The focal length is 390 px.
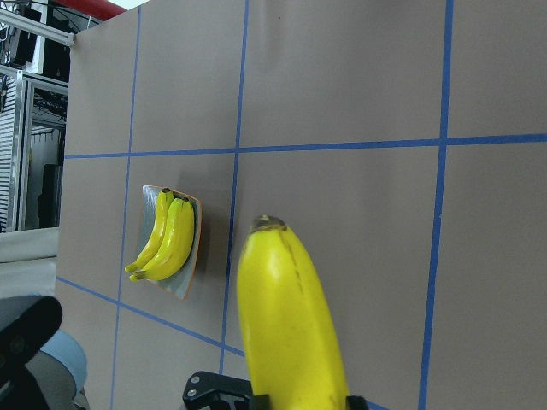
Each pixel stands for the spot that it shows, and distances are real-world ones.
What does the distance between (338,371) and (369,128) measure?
534 millimetres

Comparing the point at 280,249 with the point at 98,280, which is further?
the point at 98,280

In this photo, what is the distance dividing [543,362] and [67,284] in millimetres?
1259

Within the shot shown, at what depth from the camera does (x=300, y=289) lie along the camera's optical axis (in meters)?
0.140

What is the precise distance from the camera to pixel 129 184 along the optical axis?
1051 mm

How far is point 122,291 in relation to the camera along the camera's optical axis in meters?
1.051

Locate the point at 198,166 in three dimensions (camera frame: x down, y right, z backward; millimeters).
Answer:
(-83, -166, -874)

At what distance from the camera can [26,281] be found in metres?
1.728

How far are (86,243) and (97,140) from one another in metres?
0.309

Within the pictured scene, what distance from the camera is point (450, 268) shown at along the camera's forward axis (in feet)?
1.751

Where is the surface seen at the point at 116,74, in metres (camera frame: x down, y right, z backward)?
(-0.365, -0.444, -1.114)

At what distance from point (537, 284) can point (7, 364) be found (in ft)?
1.727

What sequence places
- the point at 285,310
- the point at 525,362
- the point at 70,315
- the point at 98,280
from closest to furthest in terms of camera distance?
1. the point at 285,310
2. the point at 525,362
3. the point at 98,280
4. the point at 70,315

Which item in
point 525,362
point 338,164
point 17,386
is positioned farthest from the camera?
point 338,164

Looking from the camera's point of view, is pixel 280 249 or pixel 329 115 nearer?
pixel 280 249

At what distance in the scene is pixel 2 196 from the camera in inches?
74.21

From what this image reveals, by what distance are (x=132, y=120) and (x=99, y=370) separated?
27.68 inches

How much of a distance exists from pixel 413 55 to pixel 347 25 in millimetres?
133

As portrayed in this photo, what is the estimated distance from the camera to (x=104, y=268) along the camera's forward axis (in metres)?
1.114

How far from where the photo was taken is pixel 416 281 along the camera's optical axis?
56.2cm

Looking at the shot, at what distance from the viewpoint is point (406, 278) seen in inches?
22.50

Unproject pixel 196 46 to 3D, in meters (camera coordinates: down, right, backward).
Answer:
(-0.357, -0.176, -0.896)
